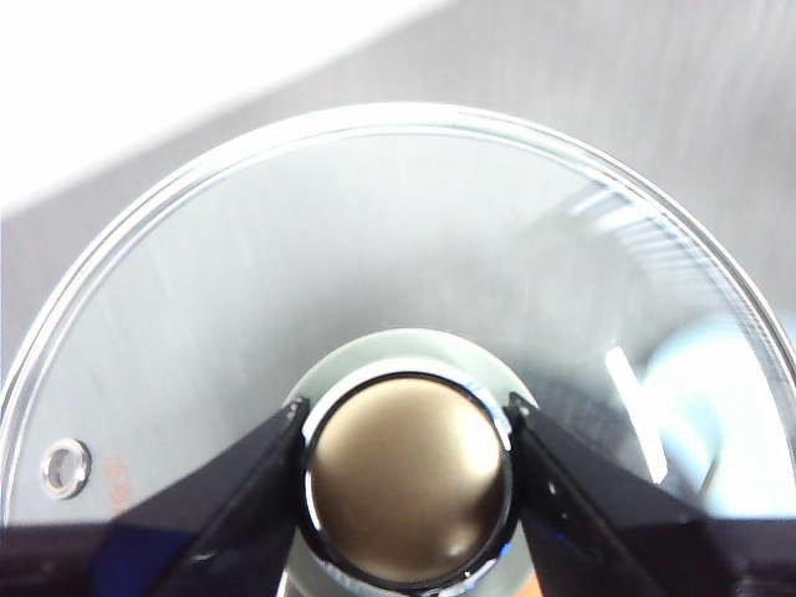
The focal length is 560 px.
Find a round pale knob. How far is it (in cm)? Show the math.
Position in the image: (407, 465)
Edges: (311, 489), (502, 471)
Apparent span = sqrt((502 - 311)^2 + (489 - 471)^2) = 192 px
True span: about 3.5 cm
Depth = focal length * true span / apparent span = 560 * 3.5 / 192 = 10.2 cm
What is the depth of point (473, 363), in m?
0.14
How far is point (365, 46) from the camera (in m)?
0.73
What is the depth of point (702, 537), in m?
0.06
